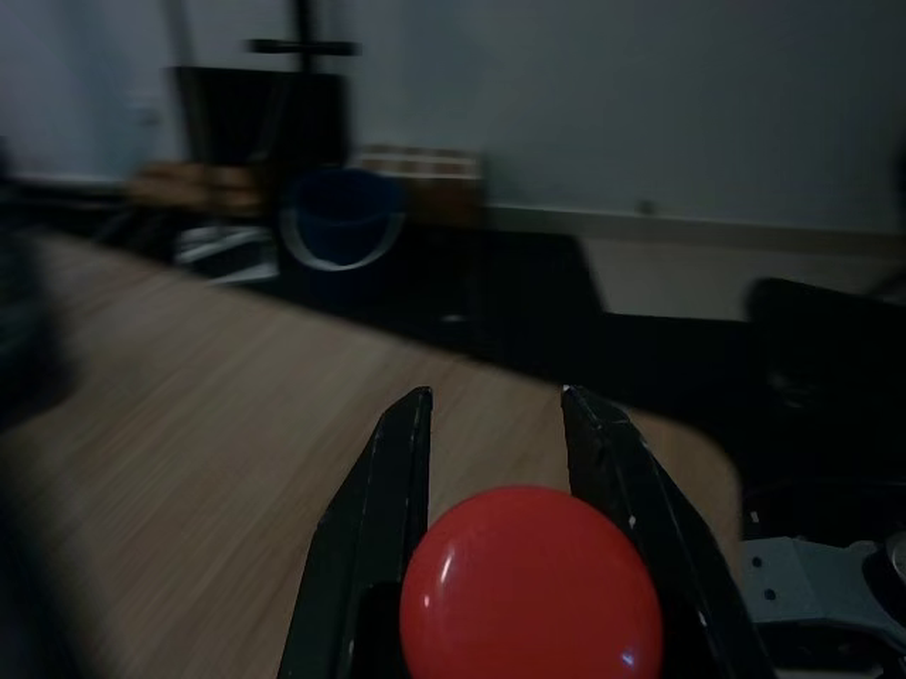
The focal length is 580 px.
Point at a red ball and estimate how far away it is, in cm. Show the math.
Pixel: (527, 587)
Edge pixels: (404, 582), (651, 582)
Apparent size = 651 - 404 = 247 px
True size: about 2.7 cm
Depth = focal length * true size / apparent size = 580 * 2.7 / 247 = 6.3 cm
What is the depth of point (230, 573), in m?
0.198
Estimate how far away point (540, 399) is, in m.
0.296
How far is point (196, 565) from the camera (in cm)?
20.0
